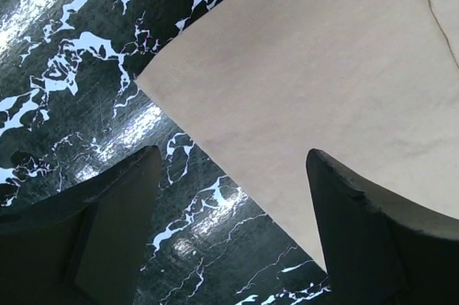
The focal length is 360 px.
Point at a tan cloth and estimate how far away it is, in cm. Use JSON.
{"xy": [326, 56], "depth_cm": 25.6}
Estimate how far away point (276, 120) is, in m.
0.27
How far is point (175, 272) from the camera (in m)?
0.29
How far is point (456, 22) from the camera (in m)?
0.27
